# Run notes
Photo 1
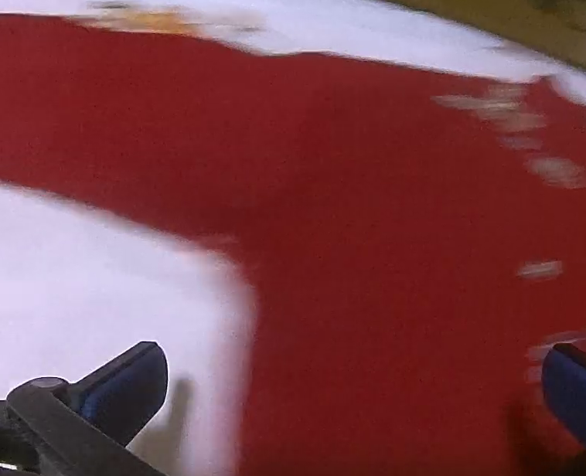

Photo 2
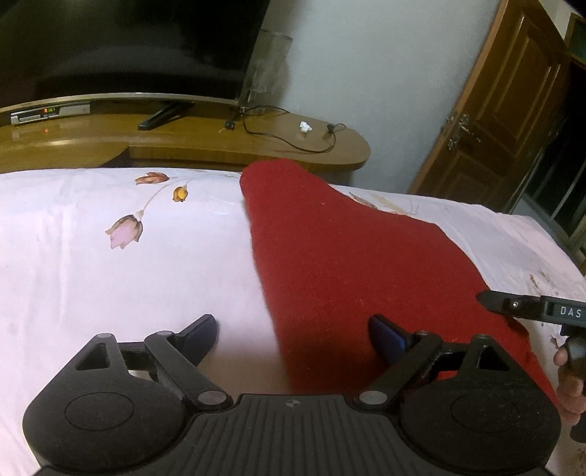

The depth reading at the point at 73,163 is 371 mm.
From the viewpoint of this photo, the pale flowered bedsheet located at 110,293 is 141 mm away.
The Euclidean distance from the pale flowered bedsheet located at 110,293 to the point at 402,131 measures 1257 mm.
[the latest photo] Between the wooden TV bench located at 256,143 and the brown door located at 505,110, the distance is 1334 mm.
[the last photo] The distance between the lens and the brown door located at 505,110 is 934 mm.
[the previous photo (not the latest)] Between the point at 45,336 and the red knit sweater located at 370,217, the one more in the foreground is the point at 45,336.
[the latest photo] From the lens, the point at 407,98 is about 954 mm away.
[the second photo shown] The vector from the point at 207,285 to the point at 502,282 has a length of 423 mm.
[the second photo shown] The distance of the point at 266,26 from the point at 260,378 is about 938 mm.
